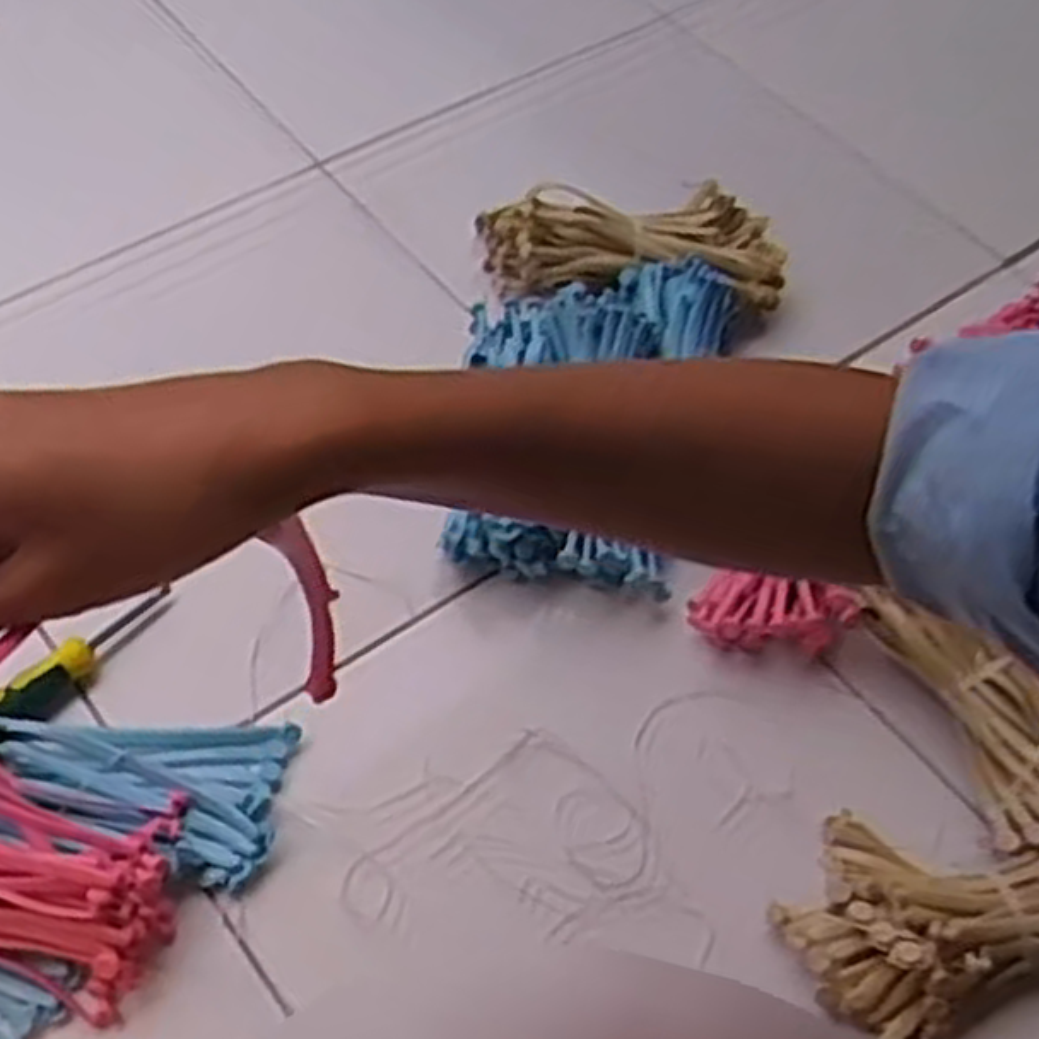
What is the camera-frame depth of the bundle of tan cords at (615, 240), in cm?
97.7
